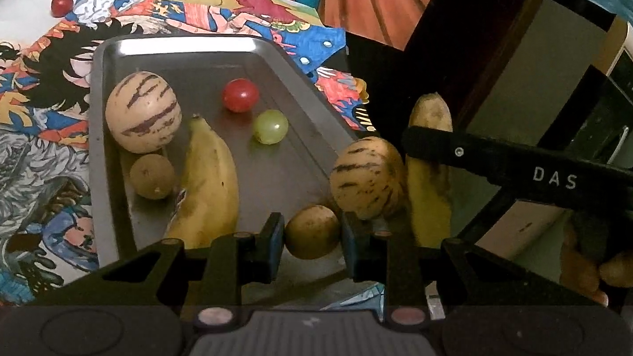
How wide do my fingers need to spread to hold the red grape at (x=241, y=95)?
3.0 centimeters
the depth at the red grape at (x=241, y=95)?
26.0 centimeters
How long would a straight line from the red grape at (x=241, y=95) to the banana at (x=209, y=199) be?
12.2 centimeters
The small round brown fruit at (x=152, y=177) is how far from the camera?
16.9 centimeters
